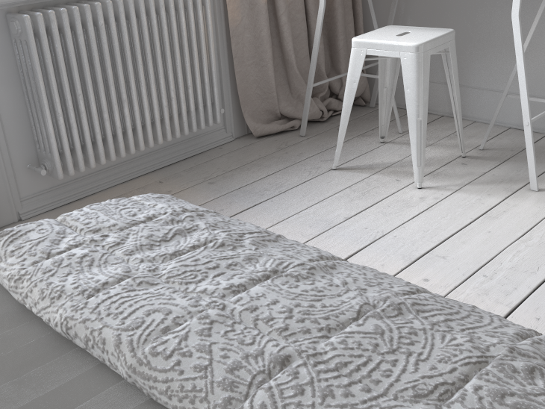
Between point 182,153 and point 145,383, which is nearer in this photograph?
point 145,383

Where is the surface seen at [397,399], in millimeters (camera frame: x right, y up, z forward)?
(115, -179, 605)

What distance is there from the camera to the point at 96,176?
272 cm

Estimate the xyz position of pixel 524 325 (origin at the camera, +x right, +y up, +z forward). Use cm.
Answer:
(65, -31, 172)

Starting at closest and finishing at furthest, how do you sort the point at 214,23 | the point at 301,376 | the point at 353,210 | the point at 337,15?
the point at 301,376, the point at 353,210, the point at 214,23, the point at 337,15

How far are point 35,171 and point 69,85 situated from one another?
349 millimetres

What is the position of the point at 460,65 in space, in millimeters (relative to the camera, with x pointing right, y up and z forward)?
(894, 662, 3227)

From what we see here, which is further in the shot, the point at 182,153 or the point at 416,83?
the point at 182,153

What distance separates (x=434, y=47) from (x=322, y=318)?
77.7 inches

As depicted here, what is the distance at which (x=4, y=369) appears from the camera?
0.77 meters

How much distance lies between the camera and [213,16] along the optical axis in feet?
9.79

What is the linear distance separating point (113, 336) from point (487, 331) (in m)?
0.41

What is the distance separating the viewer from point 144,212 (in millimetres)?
1065

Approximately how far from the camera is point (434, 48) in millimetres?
2488

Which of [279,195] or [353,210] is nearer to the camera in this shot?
[353,210]

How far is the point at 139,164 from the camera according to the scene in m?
2.87

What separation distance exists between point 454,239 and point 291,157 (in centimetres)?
99

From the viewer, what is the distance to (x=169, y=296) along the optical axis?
2.62 ft

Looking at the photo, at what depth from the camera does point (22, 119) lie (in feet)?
8.00

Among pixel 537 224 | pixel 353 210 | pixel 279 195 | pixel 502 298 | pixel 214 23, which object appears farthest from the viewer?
pixel 214 23

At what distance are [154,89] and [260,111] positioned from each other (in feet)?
2.26

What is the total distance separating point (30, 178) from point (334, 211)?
3.81 feet

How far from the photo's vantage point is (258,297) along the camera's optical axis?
30.8 inches
